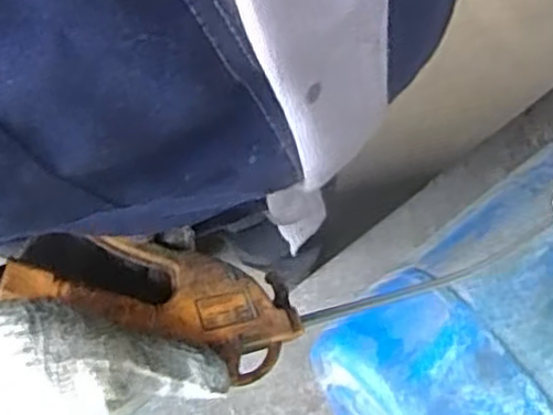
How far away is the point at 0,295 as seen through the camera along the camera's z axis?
11.77 inches

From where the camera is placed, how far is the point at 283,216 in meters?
0.404

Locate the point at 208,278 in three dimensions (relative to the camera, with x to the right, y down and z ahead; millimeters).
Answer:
(-31, 33, 346)

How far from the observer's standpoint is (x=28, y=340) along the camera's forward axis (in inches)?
10.86

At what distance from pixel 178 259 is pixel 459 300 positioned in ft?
0.964

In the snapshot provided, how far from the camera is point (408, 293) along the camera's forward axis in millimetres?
593

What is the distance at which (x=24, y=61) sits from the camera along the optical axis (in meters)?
0.154

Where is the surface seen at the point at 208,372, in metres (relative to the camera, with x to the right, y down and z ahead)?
(-0.029, 0.069, 0.317)

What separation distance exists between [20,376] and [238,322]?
0.105m

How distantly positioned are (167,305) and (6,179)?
0.163 metres

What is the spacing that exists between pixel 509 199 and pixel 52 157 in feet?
1.676

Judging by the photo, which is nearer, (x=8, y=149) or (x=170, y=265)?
(x=8, y=149)

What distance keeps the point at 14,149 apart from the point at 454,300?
1.492ft

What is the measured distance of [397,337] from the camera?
574 mm

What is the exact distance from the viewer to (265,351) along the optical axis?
35.4 cm

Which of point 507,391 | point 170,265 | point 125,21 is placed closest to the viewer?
point 125,21

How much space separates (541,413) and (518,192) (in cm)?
17.5

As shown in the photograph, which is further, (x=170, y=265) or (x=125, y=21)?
(x=170, y=265)

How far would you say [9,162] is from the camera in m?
0.173

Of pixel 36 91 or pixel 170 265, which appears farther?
pixel 170 265

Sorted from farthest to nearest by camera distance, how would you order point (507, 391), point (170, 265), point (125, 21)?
point (507, 391), point (170, 265), point (125, 21)

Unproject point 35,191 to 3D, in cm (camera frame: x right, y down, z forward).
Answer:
(-6.0, -0.4, 18.6)

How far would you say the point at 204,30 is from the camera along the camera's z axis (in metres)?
0.170
